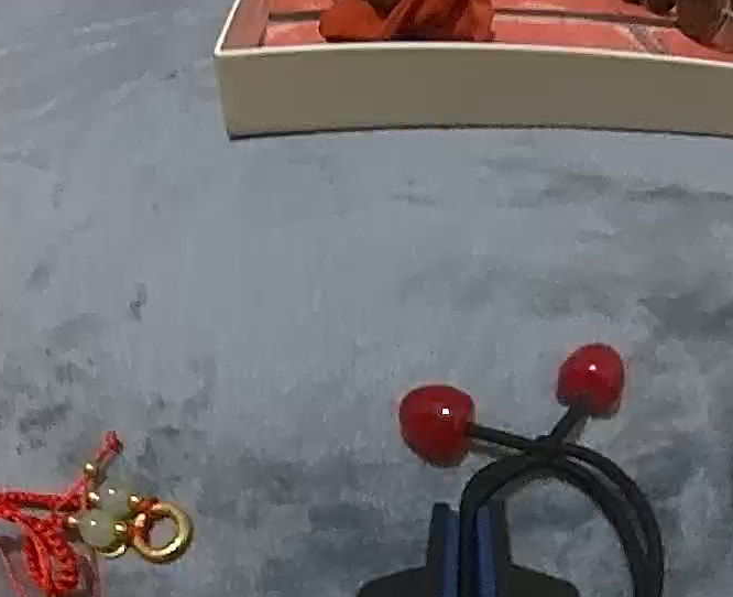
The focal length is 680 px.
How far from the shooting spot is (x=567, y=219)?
20.4 centimetres

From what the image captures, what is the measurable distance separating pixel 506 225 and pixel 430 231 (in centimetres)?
2.4

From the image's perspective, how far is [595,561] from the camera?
12.1 centimetres

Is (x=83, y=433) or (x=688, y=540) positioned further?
(x=83, y=433)

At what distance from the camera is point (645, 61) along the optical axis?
8.97 inches

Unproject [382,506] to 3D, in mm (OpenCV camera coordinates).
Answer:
(3, 43, 136)

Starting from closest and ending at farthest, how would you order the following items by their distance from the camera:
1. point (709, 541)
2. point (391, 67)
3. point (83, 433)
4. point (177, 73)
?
point (709, 541) < point (83, 433) < point (391, 67) < point (177, 73)

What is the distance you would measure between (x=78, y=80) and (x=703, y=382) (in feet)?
1.019

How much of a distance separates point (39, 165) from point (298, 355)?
0.159 metres

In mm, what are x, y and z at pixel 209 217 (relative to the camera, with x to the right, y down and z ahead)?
(-51, -26, 214)

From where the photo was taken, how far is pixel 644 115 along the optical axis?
9.57 inches

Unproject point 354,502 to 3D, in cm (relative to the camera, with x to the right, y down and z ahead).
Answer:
(-0.3, 4.2, 13.7)

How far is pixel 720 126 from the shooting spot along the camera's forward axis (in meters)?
0.245

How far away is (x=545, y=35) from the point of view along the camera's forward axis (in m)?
0.323

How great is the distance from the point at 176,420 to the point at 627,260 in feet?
0.435

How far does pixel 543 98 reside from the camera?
0.790 feet

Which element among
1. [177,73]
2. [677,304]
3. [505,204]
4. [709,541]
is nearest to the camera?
[709,541]

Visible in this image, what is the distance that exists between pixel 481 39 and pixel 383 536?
0.806 feet

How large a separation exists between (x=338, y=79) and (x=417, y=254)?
0.271 ft

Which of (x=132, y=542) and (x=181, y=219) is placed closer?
(x=132, y=542)

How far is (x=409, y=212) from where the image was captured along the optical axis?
0.209 metres

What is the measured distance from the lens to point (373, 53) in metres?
0.230
